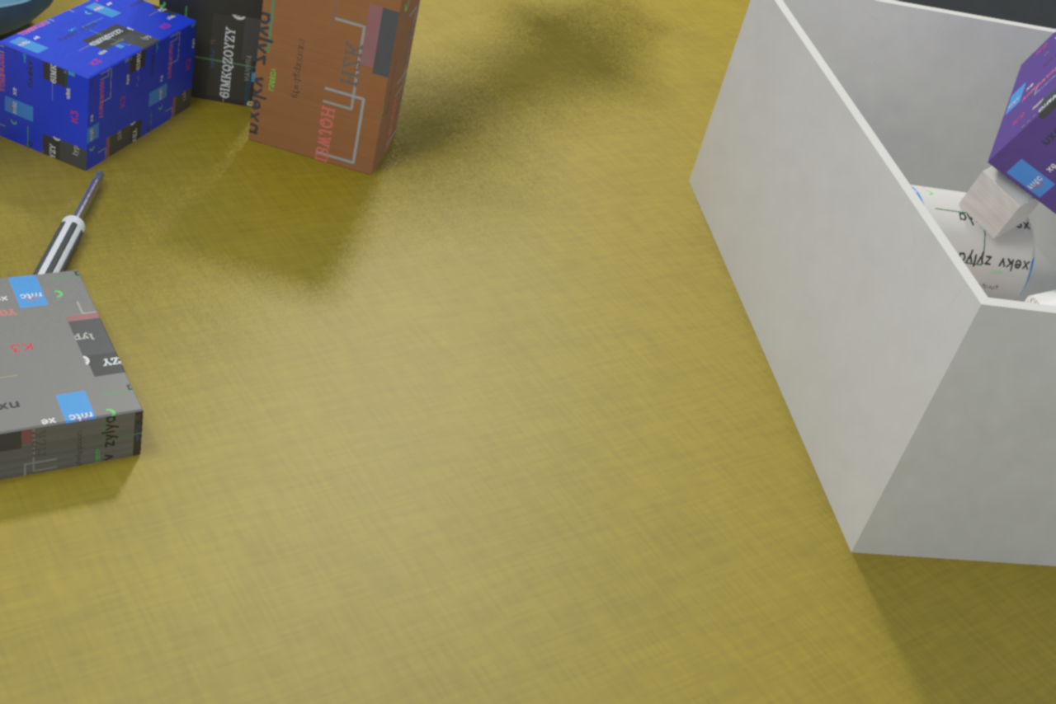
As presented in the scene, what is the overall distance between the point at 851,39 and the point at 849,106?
211 millimetres

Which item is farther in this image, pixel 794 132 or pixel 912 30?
pixel 912 30

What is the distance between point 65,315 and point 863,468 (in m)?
0.435

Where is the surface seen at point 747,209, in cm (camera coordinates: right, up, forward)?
(15.3, 9.9, 91.2)

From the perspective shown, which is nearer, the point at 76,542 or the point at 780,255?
the point at 76,542

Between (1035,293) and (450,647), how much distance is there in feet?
2.014

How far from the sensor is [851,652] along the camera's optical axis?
659 mm

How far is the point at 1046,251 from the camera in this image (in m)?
1.057

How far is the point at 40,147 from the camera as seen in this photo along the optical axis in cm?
85.4

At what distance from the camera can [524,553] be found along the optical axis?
2.175 ft

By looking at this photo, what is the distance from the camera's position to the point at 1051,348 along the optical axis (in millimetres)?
645

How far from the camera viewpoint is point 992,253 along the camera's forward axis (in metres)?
0.897

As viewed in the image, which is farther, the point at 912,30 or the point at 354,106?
the point at 912,30

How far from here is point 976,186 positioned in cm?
88.5

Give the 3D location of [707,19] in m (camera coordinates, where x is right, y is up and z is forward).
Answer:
(0.182, 0.338, 1.326)

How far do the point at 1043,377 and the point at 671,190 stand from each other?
1.345ft

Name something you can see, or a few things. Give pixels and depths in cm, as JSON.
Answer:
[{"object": "block", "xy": [997, 203], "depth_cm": 87.6}]

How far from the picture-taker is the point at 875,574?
71.0 centimetres
